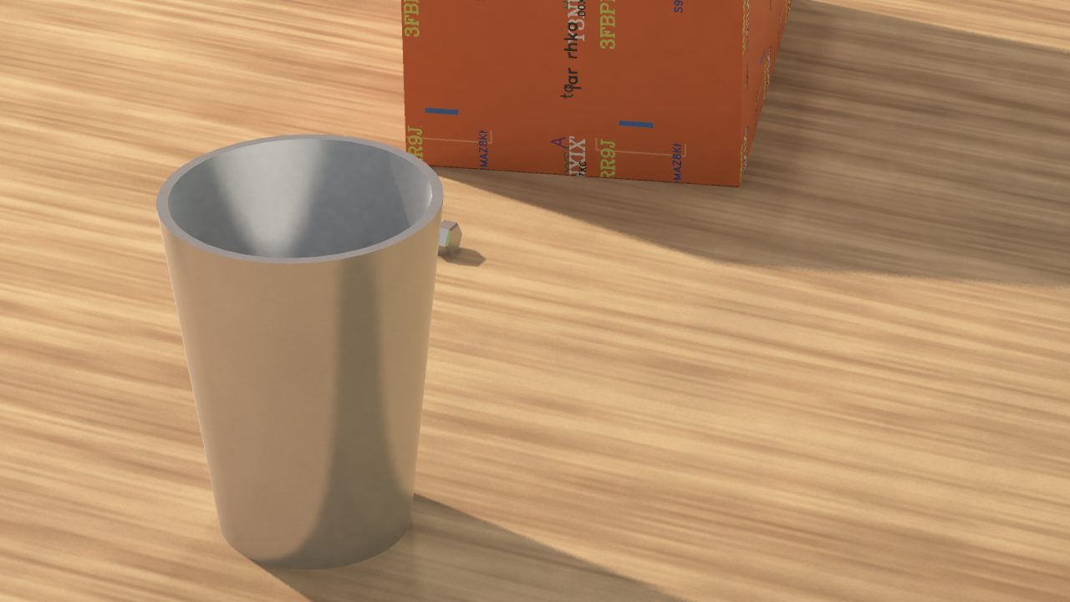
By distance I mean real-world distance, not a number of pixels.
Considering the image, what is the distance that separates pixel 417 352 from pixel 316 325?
38 millimetres

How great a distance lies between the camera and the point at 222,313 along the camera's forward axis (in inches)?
35.60

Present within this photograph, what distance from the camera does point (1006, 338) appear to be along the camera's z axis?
3.453ft

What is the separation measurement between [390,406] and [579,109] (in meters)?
0.235

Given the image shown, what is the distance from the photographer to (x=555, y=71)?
1133 mm

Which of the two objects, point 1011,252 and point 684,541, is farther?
point 1011,252

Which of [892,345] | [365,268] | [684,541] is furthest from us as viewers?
[892,345]

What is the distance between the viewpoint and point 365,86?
1.213 meters

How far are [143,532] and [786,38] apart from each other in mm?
375

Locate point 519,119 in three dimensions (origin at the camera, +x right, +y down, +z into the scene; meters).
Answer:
(-0.005, -0.058, 1.144)

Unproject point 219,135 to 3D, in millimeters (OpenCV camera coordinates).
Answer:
(-105, -55, 1180)

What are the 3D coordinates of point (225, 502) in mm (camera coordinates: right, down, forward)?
(-83, 54, 947)

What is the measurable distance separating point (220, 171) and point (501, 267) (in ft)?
0.552

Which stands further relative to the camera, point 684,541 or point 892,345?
point 892,345

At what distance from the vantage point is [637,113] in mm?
1135

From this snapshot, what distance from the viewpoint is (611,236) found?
1.113 metres

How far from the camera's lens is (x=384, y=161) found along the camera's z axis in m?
0.947

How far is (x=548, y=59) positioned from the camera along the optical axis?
1.132m

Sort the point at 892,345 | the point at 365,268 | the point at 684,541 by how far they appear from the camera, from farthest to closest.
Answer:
the point at 892,345 > the point at 684,541 > the point at 365,268

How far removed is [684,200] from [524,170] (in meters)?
0.055

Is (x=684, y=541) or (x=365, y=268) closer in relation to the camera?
(x=365, y=268)

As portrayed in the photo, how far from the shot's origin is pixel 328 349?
90.5cm

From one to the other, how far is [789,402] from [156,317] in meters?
0.195
